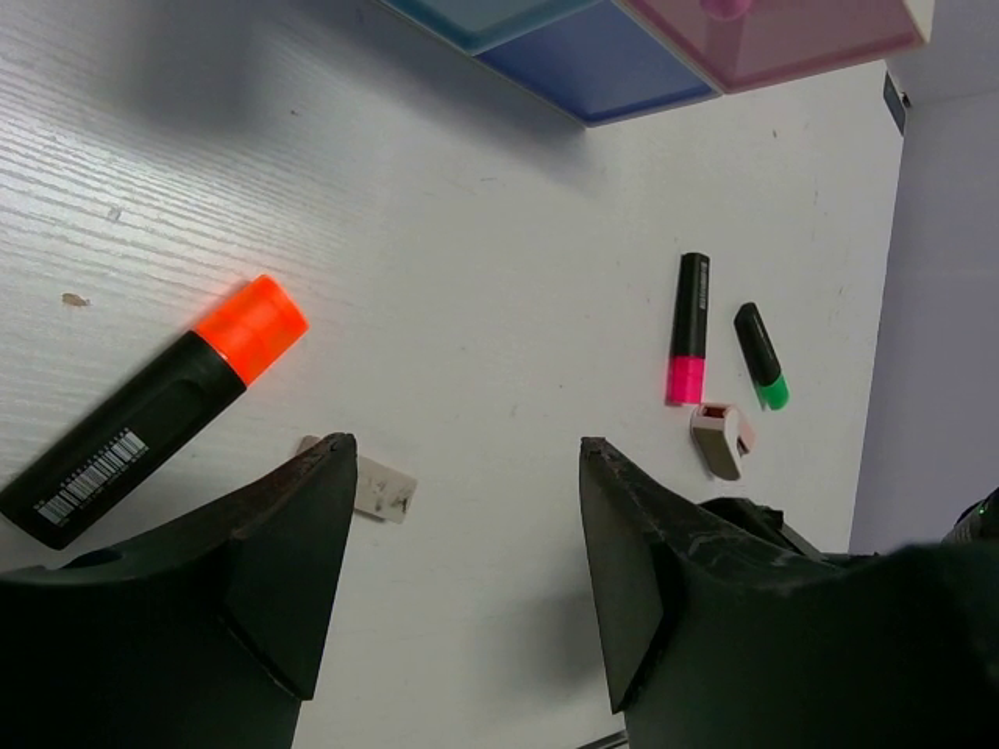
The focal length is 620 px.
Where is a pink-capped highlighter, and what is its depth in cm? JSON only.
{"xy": [689, 350], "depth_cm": 42.1}
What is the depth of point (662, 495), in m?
0.103
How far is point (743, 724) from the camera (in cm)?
6.0
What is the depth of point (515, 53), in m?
0.280
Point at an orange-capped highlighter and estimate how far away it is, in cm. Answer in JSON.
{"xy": [110, 453], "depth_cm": 18.4}
